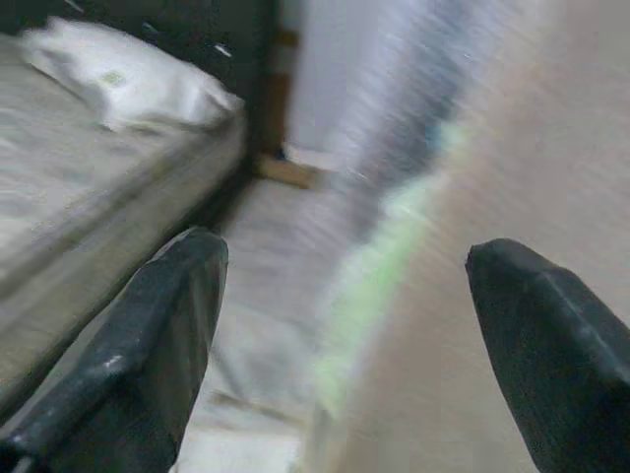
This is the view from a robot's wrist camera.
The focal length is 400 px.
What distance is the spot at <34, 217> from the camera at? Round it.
25 inches or so.
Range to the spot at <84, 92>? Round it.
About 41 inches.
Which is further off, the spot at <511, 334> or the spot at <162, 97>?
The spot at <162, 97> sits farther back.
